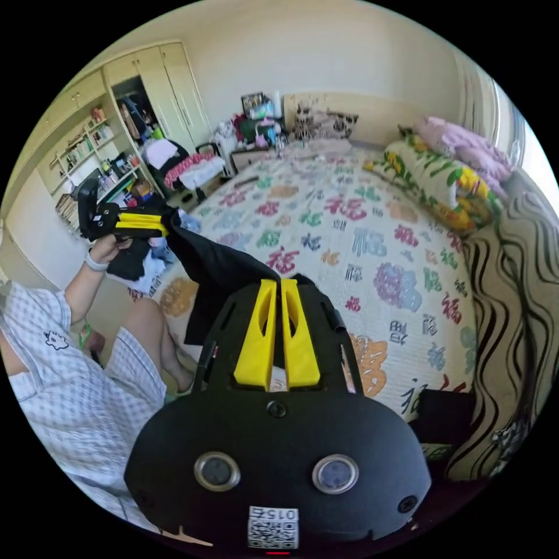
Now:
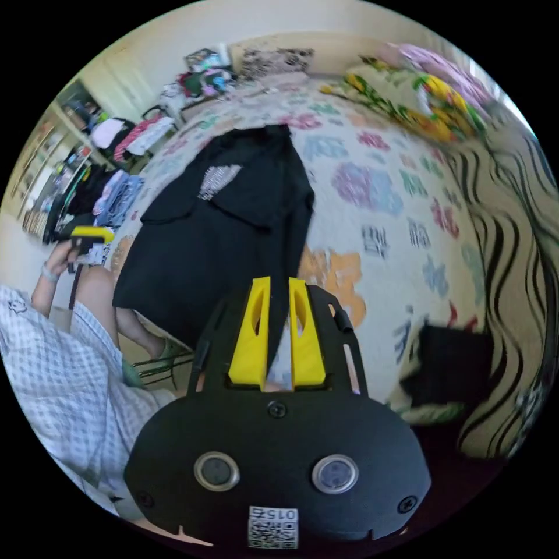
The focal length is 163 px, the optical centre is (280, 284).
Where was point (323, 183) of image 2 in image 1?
[367, 280]
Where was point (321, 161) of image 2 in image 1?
[366, 258]
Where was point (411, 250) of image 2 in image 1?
[422, 337]
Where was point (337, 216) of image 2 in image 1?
[375, 312]
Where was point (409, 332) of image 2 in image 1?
[412, 395]
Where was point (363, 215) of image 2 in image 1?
[393, 312]
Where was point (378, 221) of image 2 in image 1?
[402, 317]
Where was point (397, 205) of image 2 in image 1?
[418, 302]
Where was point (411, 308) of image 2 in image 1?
[416, 379]
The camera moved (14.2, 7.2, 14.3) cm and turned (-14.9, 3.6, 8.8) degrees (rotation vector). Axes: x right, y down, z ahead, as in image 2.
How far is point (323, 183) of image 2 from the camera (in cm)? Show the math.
Match in image 1: (367, 280)
Lens distortion: too large to triangulate
Estimated depth ≈ 36.6 cm
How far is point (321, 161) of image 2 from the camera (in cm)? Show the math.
Match in image 1: (366, 258)
Lens distortion: too large to triangulate
Estimated depth ≈ 38.9 cm
